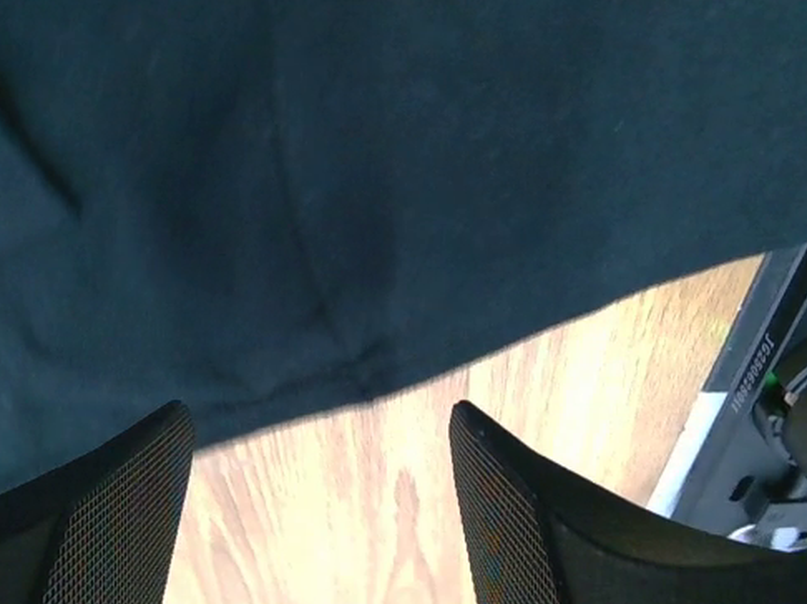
the black t-shirt at pixel 261,175 left or right of hand = left
